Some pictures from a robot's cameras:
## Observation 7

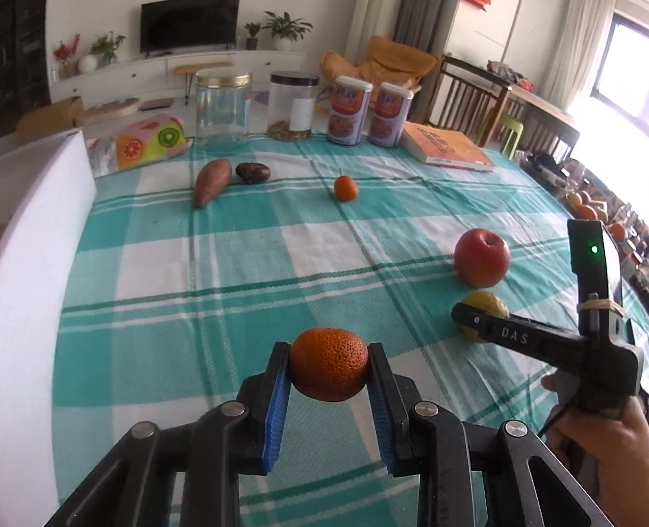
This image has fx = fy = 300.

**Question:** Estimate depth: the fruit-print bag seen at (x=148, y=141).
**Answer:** 37.4 centimetres.

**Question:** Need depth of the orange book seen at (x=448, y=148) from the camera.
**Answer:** 55.9 centimetres.

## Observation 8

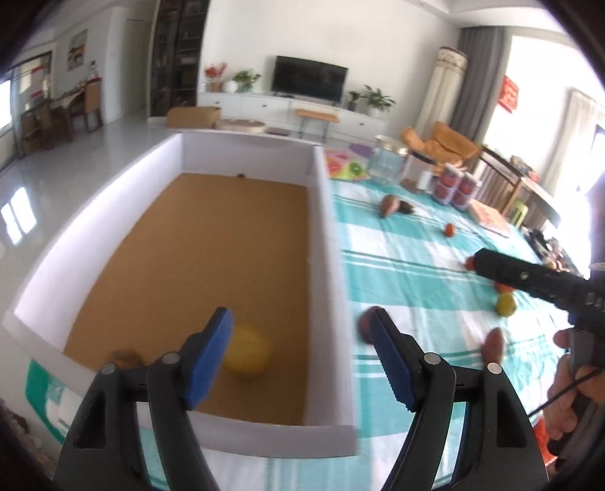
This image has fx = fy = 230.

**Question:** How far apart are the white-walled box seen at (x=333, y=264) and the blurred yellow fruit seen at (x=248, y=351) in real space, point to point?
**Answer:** 10.5 centimetres.

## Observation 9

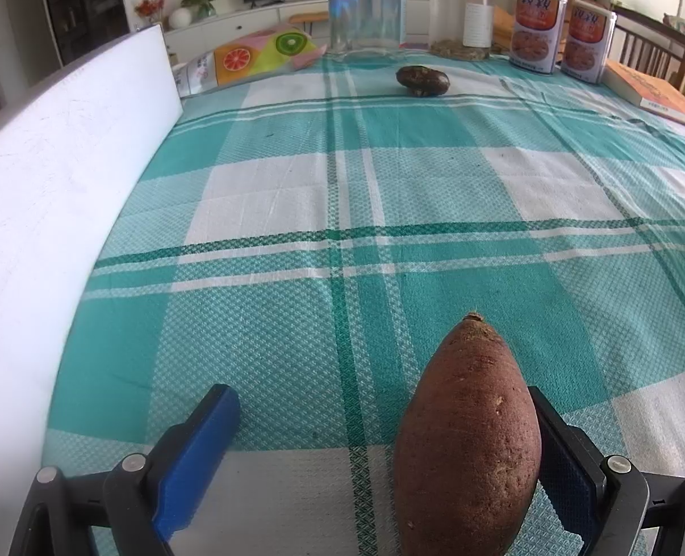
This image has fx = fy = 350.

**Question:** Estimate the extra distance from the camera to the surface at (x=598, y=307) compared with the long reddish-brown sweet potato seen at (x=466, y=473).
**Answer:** 6.1 centimetres.

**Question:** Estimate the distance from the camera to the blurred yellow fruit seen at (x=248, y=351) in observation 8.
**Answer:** 18.5 centimetres.

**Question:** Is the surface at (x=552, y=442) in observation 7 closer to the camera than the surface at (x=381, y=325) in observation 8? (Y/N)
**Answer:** N.

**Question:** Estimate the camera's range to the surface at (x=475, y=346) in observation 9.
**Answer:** 8.8 centimetres.

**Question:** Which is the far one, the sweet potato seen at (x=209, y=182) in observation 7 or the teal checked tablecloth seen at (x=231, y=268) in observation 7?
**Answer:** The sweet potato.

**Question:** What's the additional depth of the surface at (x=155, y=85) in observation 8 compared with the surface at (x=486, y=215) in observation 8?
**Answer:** 146.6 centimetres.

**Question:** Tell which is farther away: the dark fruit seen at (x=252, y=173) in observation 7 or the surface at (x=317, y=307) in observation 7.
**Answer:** The dark fruit seen at (x=252, y=173) in observation 7.

